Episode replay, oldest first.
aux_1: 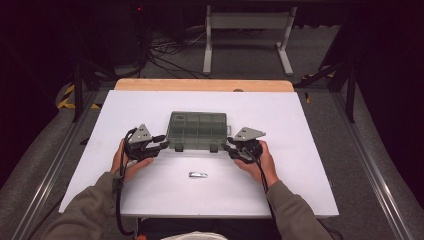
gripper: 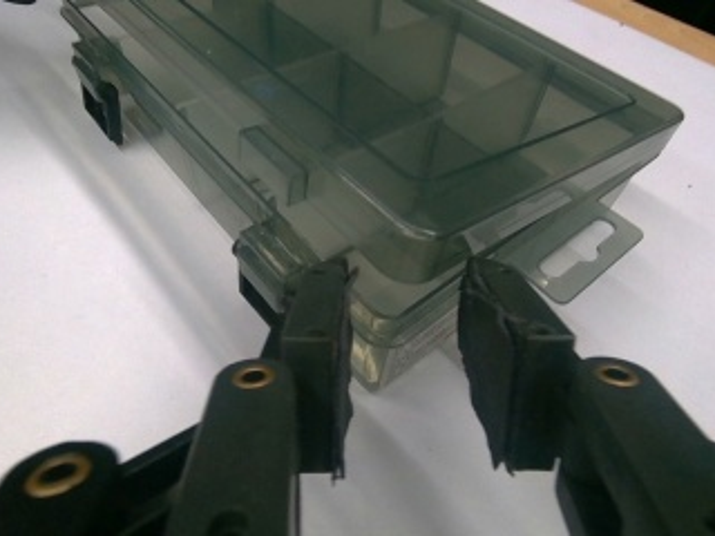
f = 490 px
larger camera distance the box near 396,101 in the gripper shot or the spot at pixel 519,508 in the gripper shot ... box near 396,101 in the gripper shot
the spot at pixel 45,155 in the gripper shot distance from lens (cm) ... 19.0
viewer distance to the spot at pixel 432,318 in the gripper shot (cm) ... 11.3
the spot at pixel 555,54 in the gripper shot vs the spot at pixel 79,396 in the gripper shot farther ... spot at pixel 555,54 in the gripper shot
